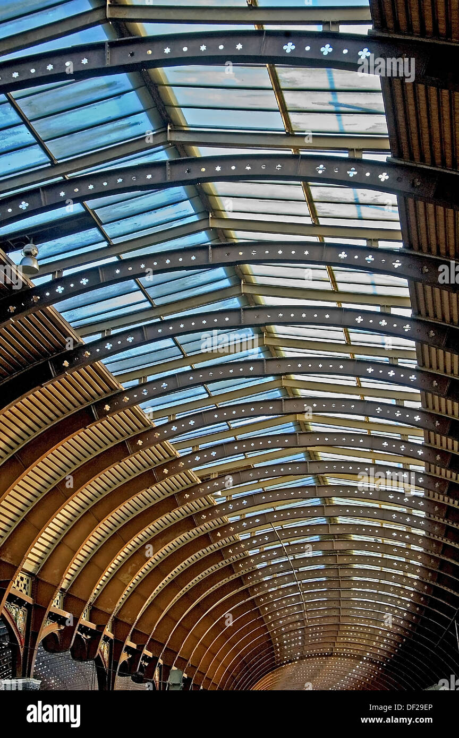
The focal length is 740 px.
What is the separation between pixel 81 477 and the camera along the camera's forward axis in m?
34.7

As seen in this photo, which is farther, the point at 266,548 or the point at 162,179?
the point at 266,548

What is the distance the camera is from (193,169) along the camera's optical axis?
1977 centimetres

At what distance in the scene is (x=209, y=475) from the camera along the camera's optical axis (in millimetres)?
43594

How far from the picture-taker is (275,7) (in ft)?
50.9

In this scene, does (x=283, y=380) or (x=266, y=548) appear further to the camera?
(x=266, y=548)

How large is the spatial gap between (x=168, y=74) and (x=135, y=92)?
1009 millimetres

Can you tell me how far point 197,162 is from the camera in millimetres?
19766

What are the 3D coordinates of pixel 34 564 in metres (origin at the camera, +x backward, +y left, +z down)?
(-34.69, 9.07, 9.10)

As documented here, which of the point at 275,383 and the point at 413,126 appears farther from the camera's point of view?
the point at 275,383

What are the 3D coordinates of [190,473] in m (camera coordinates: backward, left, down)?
(-41.88, 2.20, 5.87)

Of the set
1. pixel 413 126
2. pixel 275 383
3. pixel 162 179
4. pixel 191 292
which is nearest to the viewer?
pixel 413 126

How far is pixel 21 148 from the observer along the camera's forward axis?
19703mm

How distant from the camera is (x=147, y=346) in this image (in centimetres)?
3031

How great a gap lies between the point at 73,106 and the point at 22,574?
73.1 feet

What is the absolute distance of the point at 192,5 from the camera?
16.0 metres

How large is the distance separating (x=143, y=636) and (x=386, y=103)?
39415 mm

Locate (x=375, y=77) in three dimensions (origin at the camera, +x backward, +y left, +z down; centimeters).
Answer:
(-1673, -329, -656)

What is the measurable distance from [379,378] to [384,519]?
62.7 feet

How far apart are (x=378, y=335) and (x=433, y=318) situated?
15.1 feet

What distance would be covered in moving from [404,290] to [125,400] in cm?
1261

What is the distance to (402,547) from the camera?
167 ft

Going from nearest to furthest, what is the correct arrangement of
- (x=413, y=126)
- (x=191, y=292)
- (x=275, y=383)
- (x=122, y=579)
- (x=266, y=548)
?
(x=413, y=126), (x=191, y=292), (x=275, y=383), (x=122, y=579), (x=266, y=548)
